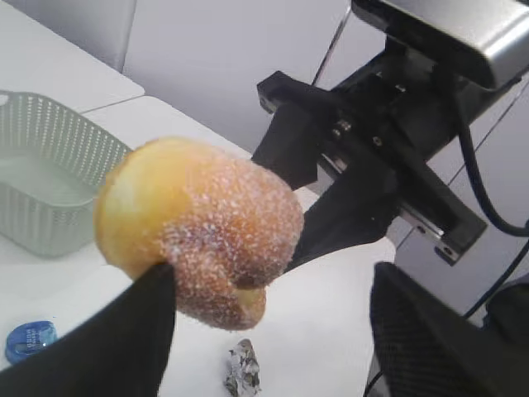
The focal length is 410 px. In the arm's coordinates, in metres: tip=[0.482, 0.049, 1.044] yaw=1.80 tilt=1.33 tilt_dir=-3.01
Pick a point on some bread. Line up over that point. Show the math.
Bread: pixel (198, 223)
Where the gripper would land: (248, 330)
Offset right in the image ~ -0.027 m
Offset up in the image ~ 0.010 m
Image right, in the arm's axes = (cos(yaw), sin(yaw)) = (cos(1.80), sin(1.80)) = (-0.227, 0.974)
Image up, in the arm's axes = (-sin(yaw), cos(yaw)) = (-0.974, -0.227)
Move = offset right * image right + offset up * image up = -0.027 * (-0.227, 0.974) + 0.010 * (-0.974, -0.227) = (-0.004, -0.029) m
Target = tip + move = (0.482, 0.049) + (-0.004, -0.029) = (0.478, 0.020) m
Length of the move = sqrt((-0.004)**2 + (-0.029)**2) = 0.029 m
Already lined up (within 0.02 m)? 0.029 >= 0.02, so no
